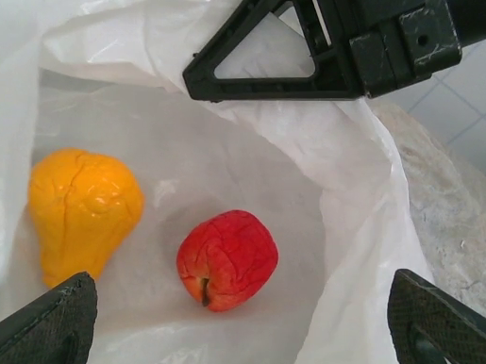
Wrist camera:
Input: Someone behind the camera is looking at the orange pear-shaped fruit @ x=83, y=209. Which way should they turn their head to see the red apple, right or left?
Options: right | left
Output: right
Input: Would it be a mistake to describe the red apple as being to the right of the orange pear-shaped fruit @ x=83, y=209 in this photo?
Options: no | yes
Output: no
